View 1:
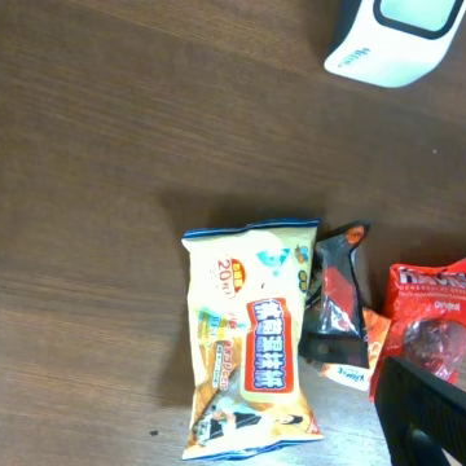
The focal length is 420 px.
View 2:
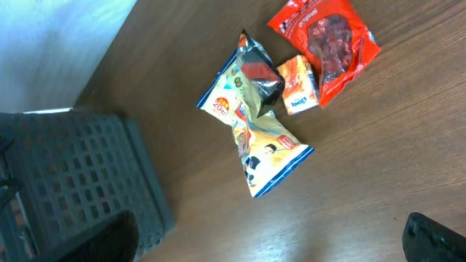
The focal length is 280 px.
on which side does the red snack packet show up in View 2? right
